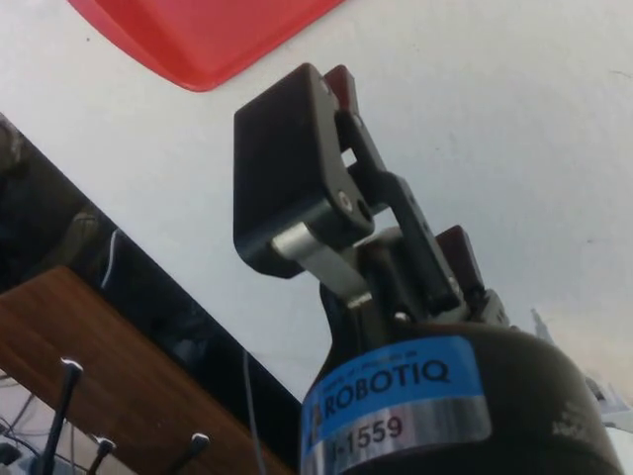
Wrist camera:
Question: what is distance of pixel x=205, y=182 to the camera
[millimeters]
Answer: 619 mm

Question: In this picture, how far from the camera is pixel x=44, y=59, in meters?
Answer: 0.570 m

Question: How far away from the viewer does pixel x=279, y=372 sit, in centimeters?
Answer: 81.8 cm

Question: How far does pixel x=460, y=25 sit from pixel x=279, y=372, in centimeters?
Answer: 52.4 cm

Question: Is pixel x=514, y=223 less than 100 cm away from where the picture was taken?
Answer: Yep

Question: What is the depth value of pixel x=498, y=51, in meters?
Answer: 0.450 m

